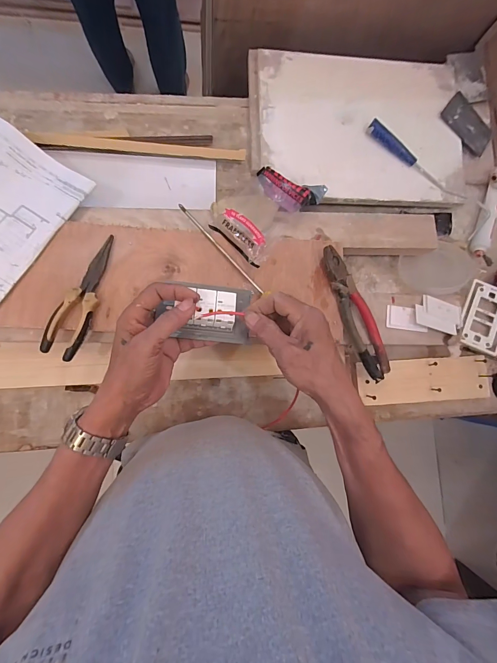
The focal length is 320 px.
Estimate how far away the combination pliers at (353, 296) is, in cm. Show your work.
Edges: (323, 249), (383, 377)
Real size across the line of sight ≈ 23.2 cm
Size in the image = √((383 − 323)² + (377 − 249)²) = 141 px
Depth = focal length × real size ÷ size in the image = 320 × 23.2 ÷ 141 = 52.7 cm
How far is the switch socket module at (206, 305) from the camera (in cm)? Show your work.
Edges: (154, 318), (247, 328)
Real size across the line of sight ≈ 11.3 cm
Size in the image = √((247 − 154)² + (328 − 318)²) = 94 px
Depth = focal length × real size ÷ size in the image = 320 × 11.3 ÷ 94 = 38.5 cm
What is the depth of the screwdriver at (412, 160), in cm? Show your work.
Edges: (371, 121), (459, 199)
Real size across the line of sight ≈ 22.0 cm
Size in the image = √((459 − 371)² + (199 − 121)²) = 118 px
Depth = focal length × real size ÷ size in the image = 320 × 22.0 ÷ 118 = 59.7 cm
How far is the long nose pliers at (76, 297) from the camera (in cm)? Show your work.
Edges: (101, 247), (47, 353)
Real size across the line of sight ≈ 17.5 cm
Size in the image = √((101 − 47)² + (353 − 247)²) = 119 px
Depth = focal length × real size ÷ size in the image = 320 × 17.5 ÷ 119 = 47.1 cm
